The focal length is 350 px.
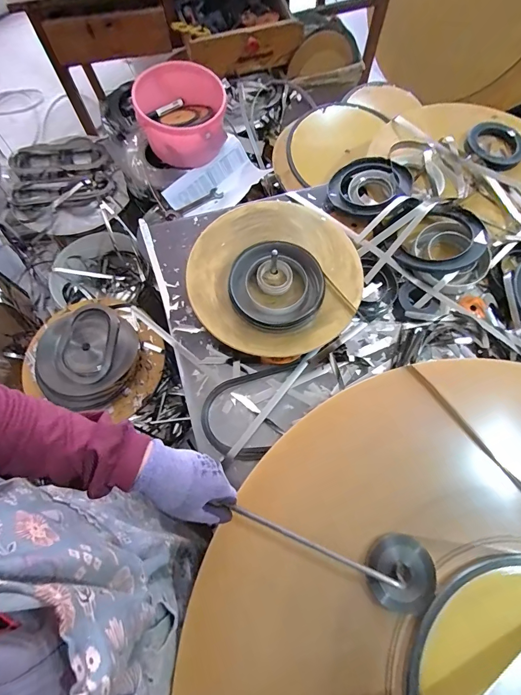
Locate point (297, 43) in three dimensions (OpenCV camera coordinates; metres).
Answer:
(0.110, -0.890, 1.032)

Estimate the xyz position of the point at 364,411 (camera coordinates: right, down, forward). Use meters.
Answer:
(0.150, 0.092, 0.508)

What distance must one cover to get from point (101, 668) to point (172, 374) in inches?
43.33

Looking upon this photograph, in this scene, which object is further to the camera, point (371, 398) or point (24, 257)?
point (24, 257)

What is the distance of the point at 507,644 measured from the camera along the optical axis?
0.403m

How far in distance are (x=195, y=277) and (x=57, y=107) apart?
1.562 meters

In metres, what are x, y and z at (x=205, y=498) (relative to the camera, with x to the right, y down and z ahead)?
(-0.060, 0.167, 0.392)

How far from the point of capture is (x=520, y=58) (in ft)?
4.780

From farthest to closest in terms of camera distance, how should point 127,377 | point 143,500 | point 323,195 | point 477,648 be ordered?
point 127,377 → point 323,195 → point 143,500 → point 477,648

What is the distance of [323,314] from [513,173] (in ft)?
1.881

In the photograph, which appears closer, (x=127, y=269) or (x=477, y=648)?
(x=477, y=648)

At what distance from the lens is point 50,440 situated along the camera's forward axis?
33.9 centimetres

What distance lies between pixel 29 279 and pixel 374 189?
50.15 inches

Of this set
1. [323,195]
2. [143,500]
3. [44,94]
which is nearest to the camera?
[143,500]

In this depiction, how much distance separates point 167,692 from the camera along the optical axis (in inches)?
15.51

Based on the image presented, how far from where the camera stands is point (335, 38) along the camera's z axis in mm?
1032

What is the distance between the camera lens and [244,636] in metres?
0.423

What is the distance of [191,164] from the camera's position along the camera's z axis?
934 millimetres

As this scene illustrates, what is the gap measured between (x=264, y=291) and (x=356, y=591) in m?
0.429

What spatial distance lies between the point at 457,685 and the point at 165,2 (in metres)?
1.519

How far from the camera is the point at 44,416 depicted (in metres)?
0.345

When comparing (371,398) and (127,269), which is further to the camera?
(127,269)

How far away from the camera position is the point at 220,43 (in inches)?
38.47
